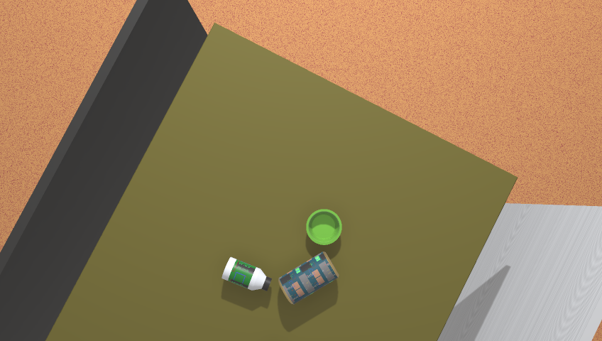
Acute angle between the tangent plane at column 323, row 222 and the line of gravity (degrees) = 90
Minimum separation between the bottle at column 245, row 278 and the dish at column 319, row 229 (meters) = 0.123
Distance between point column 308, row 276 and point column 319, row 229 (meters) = 0.117
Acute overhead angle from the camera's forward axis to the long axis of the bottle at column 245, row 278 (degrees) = 70
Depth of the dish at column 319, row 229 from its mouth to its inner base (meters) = 0.025
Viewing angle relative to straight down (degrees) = 3
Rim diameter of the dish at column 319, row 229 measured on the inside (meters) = 0.070
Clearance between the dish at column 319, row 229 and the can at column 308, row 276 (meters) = 0.014
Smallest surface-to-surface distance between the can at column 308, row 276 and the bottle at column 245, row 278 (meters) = 0.015
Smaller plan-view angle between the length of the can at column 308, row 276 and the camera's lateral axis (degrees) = 31
